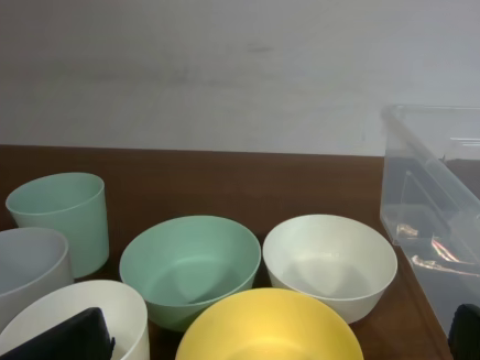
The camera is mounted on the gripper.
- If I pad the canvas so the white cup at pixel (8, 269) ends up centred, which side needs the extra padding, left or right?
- left
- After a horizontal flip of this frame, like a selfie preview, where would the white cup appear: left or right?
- right
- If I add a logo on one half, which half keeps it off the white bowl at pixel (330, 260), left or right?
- left
